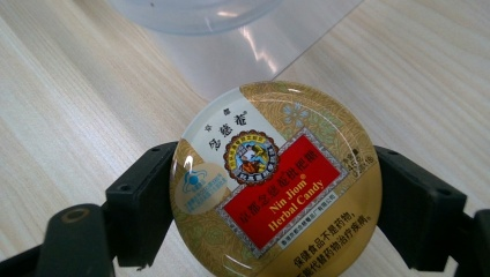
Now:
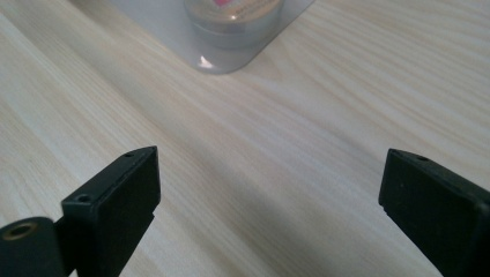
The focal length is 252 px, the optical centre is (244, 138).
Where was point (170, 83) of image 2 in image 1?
[168, 108]
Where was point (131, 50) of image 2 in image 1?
[127, 59]
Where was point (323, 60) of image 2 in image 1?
hidden
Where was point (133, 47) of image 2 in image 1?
[130, 56]
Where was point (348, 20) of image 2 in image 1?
[376, 51]
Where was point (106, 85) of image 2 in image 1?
[100, 102]
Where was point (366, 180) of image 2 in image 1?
hidden
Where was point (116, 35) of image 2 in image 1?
[110, 36]
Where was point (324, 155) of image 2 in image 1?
hidden
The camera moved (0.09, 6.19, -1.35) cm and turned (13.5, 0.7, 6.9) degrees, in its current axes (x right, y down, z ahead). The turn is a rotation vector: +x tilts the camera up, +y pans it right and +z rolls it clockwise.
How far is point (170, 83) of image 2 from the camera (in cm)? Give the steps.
Match in image 1: (168, 108)
Lens distortion: small
With the camera's turn undone = (168, 108) rotated by (-13.5, -0.7, -6.9) degrees = (165, 177)
Parallax in y = 177 − 83 = 94 px
Pixels from centre = 177 − 138 = 39 px
Depth = (focal length × move down − pixels from centre × move ahead) / parallax = (252 × 6.19 − 39 × (-1.35)) / 94 = (1559.88 − (-52.65)) / 94 = 1612.53 / 94 = 17.2 cm
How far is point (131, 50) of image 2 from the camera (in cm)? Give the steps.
Match in image 1: (127, 59)
Lens distortion: small
With the camera's turn undone = (127, 59) rotated by (-13.5, -0.7, -6.9) degrees = (123, 134)
Parallax in y = 134 − 50 = 84 px
Pixels from centre = 134 − 138 = -4 px
Depth = (focal length × move down − pixels from centre × move ahead) / parallax = (252 × 6.19 − (-4) × (-1.35)) / 84 = (1559.88 − 5.4) / 84 = 1554.48 / 84 = 18.5 cm
